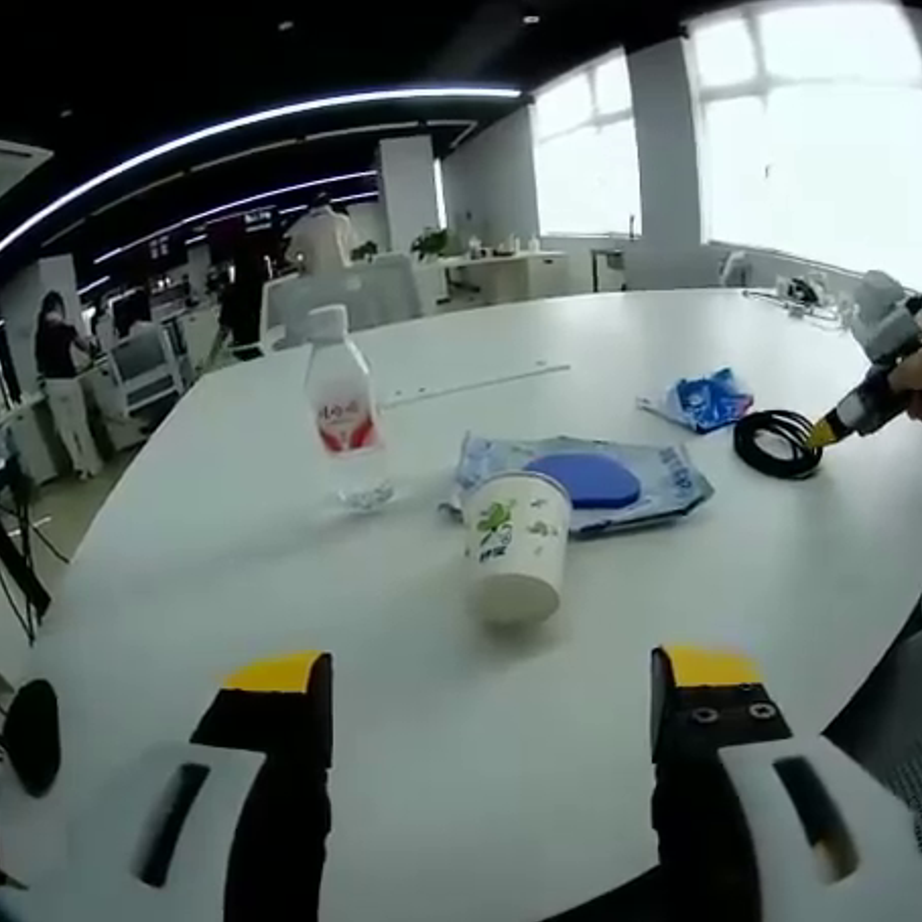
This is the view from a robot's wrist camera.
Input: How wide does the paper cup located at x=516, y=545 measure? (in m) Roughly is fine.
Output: roughly 0.06 m
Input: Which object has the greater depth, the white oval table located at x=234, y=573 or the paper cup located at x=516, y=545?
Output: the white oval table
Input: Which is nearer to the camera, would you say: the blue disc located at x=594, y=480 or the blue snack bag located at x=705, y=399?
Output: the blue disc
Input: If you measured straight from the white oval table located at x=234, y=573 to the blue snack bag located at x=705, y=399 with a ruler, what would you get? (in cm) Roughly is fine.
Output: roughly 53 cm
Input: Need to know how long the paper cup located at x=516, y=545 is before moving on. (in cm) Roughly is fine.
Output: roughly 9 cm
